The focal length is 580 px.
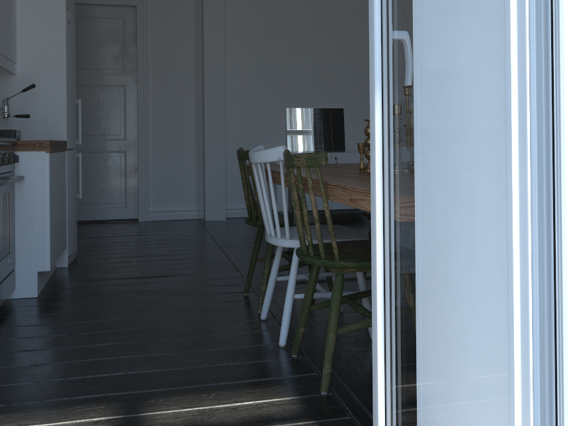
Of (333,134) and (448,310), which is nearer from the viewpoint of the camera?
(333,134)

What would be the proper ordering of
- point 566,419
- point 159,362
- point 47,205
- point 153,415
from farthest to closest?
point 47,205 → point 159,362 → point 153,415 → point 566,419

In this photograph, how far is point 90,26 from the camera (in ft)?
19.8

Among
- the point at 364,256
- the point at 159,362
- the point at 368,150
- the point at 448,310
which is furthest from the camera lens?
the point at 448,310

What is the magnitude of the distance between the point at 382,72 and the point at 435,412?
1297 centimetres

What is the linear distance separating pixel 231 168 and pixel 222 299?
3451 millimetres

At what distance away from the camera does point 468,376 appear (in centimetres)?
1392

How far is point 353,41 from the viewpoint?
22.0 feet

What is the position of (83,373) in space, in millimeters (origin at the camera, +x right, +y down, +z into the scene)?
(-750, 593, 2241)

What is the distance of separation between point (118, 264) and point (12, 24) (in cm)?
178

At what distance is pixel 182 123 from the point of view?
6.35 meters

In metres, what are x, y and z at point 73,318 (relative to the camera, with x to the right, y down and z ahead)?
(-1.03, 0.51, 2.92)

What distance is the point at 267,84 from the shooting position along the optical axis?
6531mm

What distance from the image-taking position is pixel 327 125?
6.73 metres

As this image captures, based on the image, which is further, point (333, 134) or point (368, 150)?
point (333, 134)

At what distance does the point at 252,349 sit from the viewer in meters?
2.49

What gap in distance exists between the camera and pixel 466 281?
14.5 metres

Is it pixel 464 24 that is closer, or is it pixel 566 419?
pixel 566 419

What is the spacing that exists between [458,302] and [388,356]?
8.31 m

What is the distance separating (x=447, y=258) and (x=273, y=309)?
12.0 meters

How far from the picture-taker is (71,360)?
2.38m

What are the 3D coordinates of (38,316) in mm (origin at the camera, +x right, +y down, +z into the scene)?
(-1224, 509, 2957)

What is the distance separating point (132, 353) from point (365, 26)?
17.5ft
